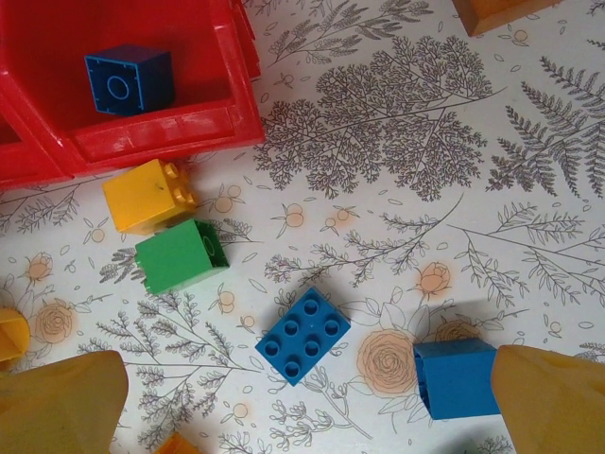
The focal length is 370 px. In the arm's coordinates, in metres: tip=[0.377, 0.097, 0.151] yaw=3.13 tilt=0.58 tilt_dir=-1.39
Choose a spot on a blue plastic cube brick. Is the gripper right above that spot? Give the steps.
Blue plastic cube brick: at (312, 326)
Spot straight below the gripper: (333, 317)
Gap right in the picture ≈ -0.012 m
Gap up in the picture ≈ -0.006 m
Picture right, in the arm's axes = (cos(yaw), sin(yaw)) = (cos(3.13), sin(3.13)) = (-1.000, 0.012)
Picture up, in the arm's axes = (-sin(yaw), cos(yaw)) = (-0.012, -1.000)
Move = gap right × picture right + gap up × picture up = -0.012 × (-1.000, 0.012) + (-0.006) × (-0.012, -1.000) = (0.012, 0.006) m
Target = tip + move = (0.377, 0.097) + (0.012, 0.006) = (0.389, 0.103) m
Distance to move = √(0.012² + 0.006²) = 0.013 m
Lined up (within 0.02 m)? 0.013 < 0.02, so yes
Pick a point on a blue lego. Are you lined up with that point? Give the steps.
Blue lego: at (455, 368)
Spot straight below the gripper: (333, 317)
Gap right in the picture ≈ 0.062 m
Gap up in the picture ≈ -0.025 m
Picture right, in the arm's axes = (cos(yaw), sin(yaw)) = (cos(3.13), sin(3.13)) = (-1.000, 0.012)
Picture up, in the arm's axes = (-sin(yaw), cos(yaw)) = (-0.012, -1.000)
Move = gap right × picture right + gap up × picture up = 0.062 × (-1.000, 0.012) + (-0.025) × (-0.012, -1.000) = (-0.062, 0.026) m
Target = tip + move = (0.377, 0.097) + (-0.062, 0.026) = (0.315, 0.123) m
Distance to move = √((-0.062)² + 0.026²) = 0.067 m
Lined up (within 0.02 m)? 0.067 ≥ 0.02, so no
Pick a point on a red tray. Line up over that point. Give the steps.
Red tray: at (70, 139)
Spot straight below the gripper: (333, 317)
Gap right in the picture ≈ -0.141 m
Gap up in the picture ≈ 0.100 m
Picture right, in the arm's axes = (cos(yaw), sin(yaw)) = (cos(3.13), sin(3.13)) = (-1.000, 0.012)
Picture up, in the arm's axes = (-sin(yaw), cos(yaw)) = (-0.012, -1.000)
Move = gap right × picture right + gap up × picture up = -0.141 × (-1.000, 0.012) + 0.100 × (-0.012, -1.000) = (0.140, -0.102) m
Target = tip + move = (0.377, 0.097) + (0.140, -0.102) = (0.517, -0.005) m
Distance to move = √(0.140² + (-0.102)²) = 0.173 m
Lined up to begin with (within 0.02 m)? 0.173 ≥ 0.02, so no
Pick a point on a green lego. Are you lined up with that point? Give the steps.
Green lego: at (185, 254)
Spot straight below the gripper: (333, 317)
Gap right in the picture ≈ -0.080 m
Gap up in the picture ≈ 0.035 m
Picture right, in the arm's axes = (cos(yaw), sin(yaw)) = (cos(3.13), sin(3.13)) = (-1.000, 0.012)
Picture up, in the arm's axes = (-sin(yaw), cos(yaw)) = (-0.012, -1.000)
Move = gap right × picture right + gap up × picture up = -0.080 × (-1.000, 0.012) + 0.035 × (-0.012, -1.000) = (0.080, -0.036) m
Target = tip + move = (0.377, 0.097) + (0.080, -0.036) = (0.457, 0.061) m
Distance to move = √(0.080² + (-0.036)²) = 0.088 m
Lined up (within 0.02 m)? 0.088 ≥ 0.02, so no
